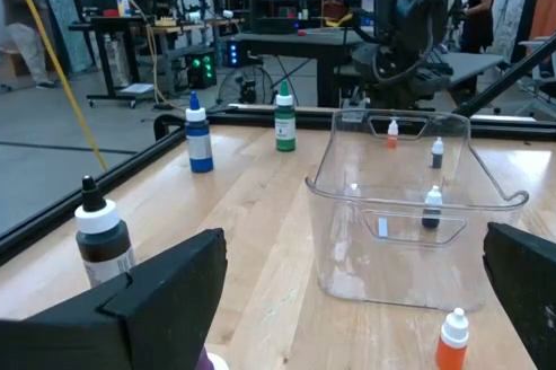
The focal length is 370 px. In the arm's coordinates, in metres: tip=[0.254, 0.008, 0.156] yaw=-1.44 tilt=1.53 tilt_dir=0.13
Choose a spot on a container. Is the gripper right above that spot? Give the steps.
Container: at (417, 212)
Going straight down, the gripper lands: below the image
Error right in the image ≈ 0.057 m
Error up in the image ≈ 0.125 m
Image right, in the arm's axes = (cos(yaw), sin(yaw)) = (cos(-1.44), sin(-1.44)) = (0.130, -0.991)
Image up, in the arm's axes = (-sin(yaw), cos(yaw)) = (0.991, 0.130)
Move = error right · image right + error up · image up = 0.057 · (0.130, -0.991) + 0.125 · (0.991, 0.130) = (0.131, -0.040) m
Goal = tip + move = (0.254, 0.008) + (0.131, -0.040) = (0.385, -0.032) m
Length of the move = √(0.131² + (-0.040)²) = 0.137 m
Lined up (within 0.02 m)? 0.137 ≥ 0.02, so no
